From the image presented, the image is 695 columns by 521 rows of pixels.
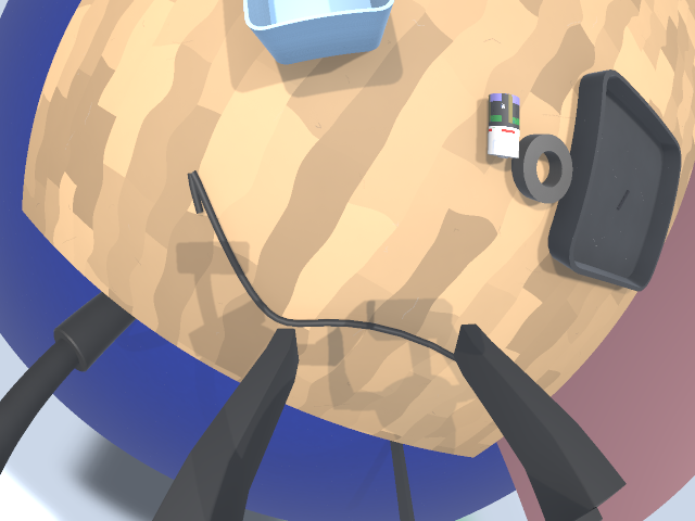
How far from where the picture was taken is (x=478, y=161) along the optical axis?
7.85 inches

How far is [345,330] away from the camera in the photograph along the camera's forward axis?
258mm

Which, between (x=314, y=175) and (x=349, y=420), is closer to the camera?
(x=314, y=175)

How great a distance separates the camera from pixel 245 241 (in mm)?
224

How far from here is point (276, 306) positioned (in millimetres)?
248

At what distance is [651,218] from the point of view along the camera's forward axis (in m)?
0.21

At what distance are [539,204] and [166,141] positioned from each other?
0.34 metres

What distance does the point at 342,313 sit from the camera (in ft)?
0.82

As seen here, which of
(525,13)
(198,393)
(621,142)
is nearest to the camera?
(525,13)

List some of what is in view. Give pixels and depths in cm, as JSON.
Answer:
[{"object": "tray", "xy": [617, 173], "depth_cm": 19.1}, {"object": "battery", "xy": [504, 125], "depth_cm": 16.6}]

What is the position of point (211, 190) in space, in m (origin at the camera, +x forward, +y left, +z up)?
(0.207, 0.115, 0.059)

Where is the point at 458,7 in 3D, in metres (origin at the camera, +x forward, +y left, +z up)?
(0.147, -0.094, 0.213)

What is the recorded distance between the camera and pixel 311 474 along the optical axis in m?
1.98

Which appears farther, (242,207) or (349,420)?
(349,420)

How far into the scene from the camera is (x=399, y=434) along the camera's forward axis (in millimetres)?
330

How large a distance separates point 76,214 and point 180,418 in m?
2.27

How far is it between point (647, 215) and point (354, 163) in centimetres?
40.0

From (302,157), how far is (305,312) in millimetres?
137
